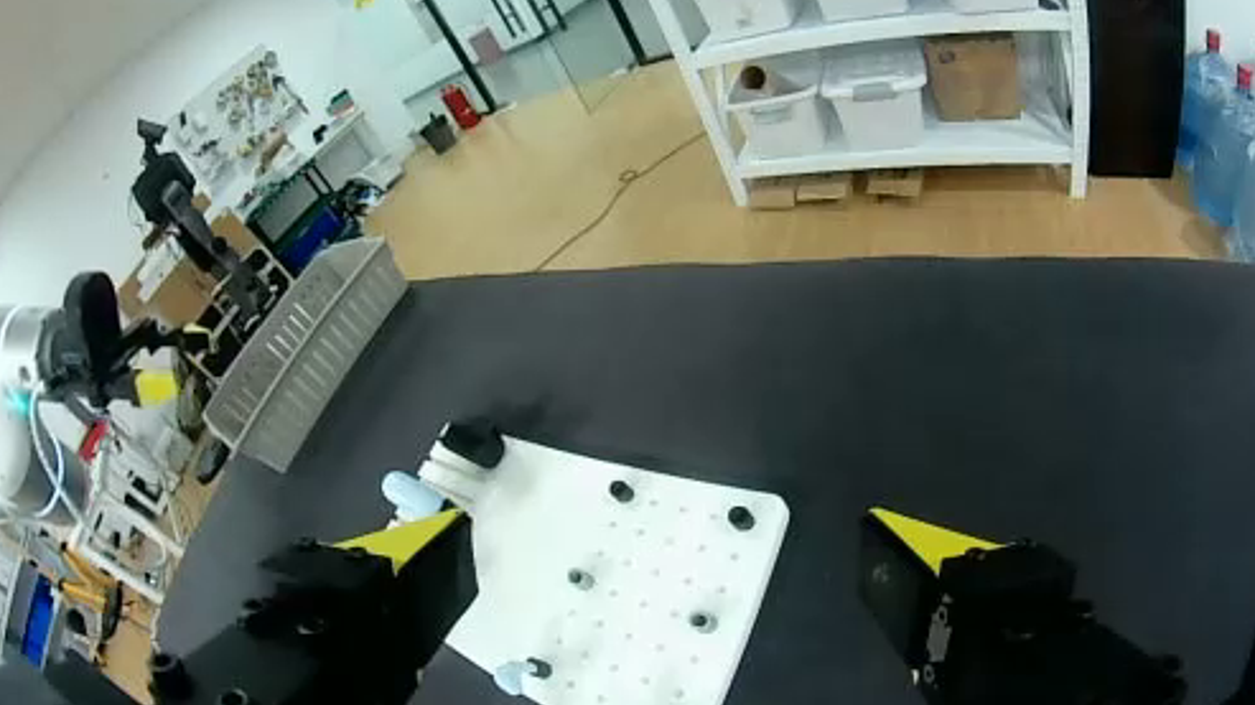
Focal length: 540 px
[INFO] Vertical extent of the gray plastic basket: 3.1 inches
